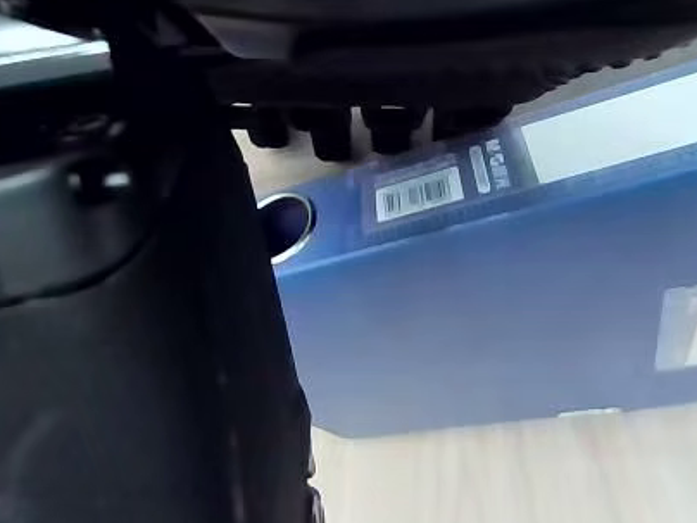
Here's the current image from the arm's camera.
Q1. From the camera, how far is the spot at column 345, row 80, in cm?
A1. About 7 cm.

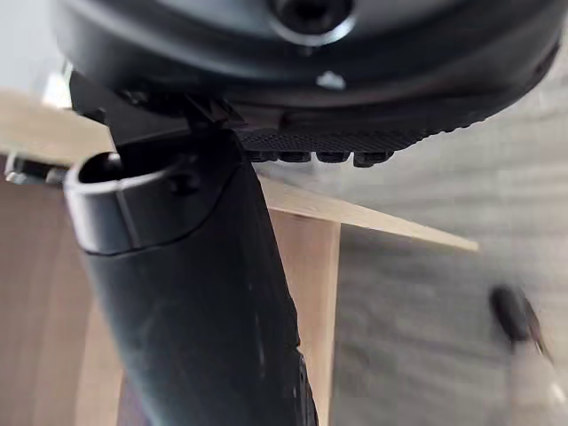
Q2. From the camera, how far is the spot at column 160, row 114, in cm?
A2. About 5 cm.

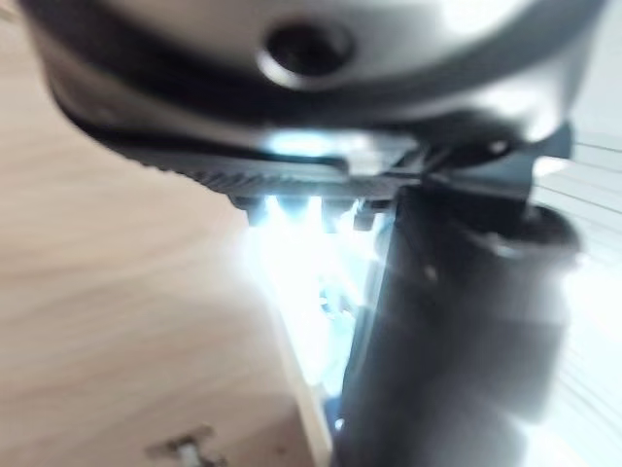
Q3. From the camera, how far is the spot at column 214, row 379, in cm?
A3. About 27 cm.

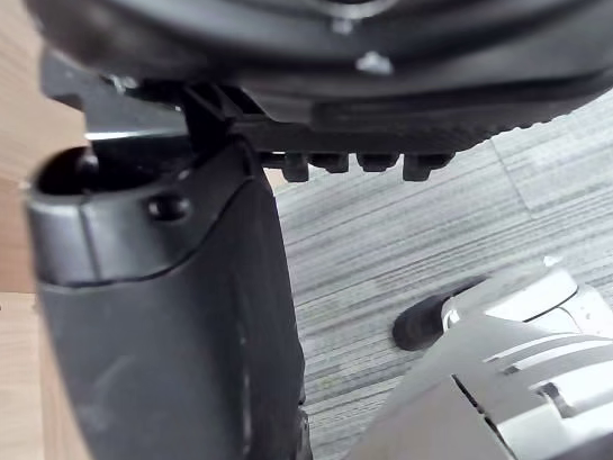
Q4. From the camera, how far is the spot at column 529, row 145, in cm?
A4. About 56 cm.

